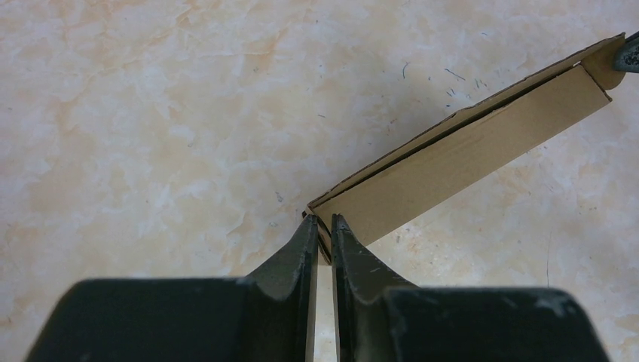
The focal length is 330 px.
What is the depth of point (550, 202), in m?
0.320
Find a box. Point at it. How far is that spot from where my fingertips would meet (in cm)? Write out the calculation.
Where the fingertips would meet: at (324, 223), depth ≈ 14.9 cm
Box: at (493, 130), depth ≈ 18.1 cm
Forward = object depth - fingertip depth = 18.1 - 14.9 = 3.2 cm
Right of the fingertips ≈ 9.4 cm
Down from the fingertips ≈ -4.8 cm
Straight-line distance = √(forward² + right² + down²) = √(3.2² + 9.4² + (-4.8)²) = 11.0 cm
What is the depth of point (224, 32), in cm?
33.8
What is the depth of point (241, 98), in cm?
32.2
